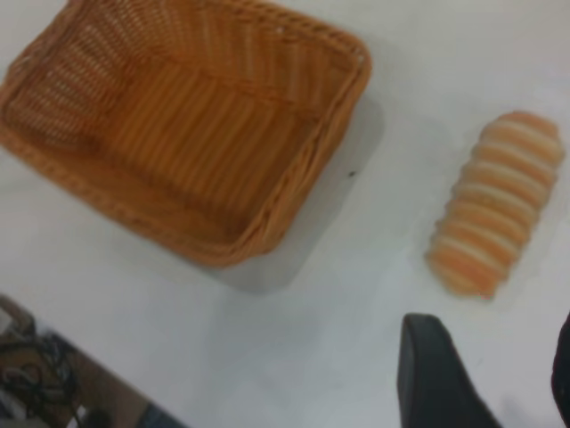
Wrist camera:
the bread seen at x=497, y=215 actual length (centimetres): 15.0
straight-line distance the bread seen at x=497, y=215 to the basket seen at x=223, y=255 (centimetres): 19.2
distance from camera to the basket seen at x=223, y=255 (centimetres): 36.5
